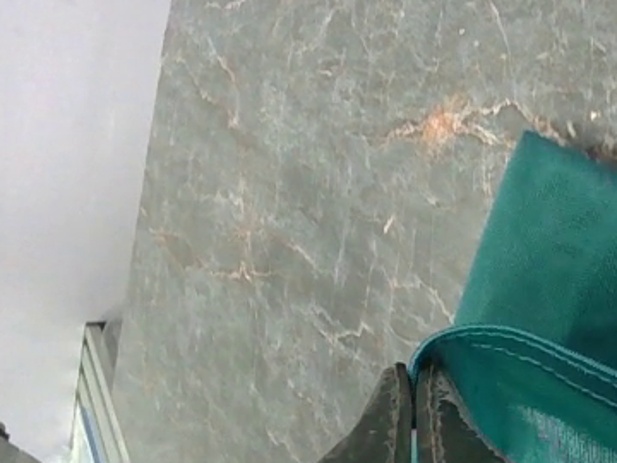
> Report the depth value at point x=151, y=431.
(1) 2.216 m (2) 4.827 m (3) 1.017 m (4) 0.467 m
4
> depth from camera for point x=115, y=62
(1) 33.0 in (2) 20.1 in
2
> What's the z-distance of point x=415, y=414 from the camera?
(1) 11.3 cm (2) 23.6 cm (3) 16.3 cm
1
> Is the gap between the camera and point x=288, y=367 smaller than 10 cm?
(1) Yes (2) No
2
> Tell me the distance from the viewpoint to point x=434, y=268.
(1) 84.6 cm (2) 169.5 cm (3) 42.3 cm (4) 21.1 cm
4
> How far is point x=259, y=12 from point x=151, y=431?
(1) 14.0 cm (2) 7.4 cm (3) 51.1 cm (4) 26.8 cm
4
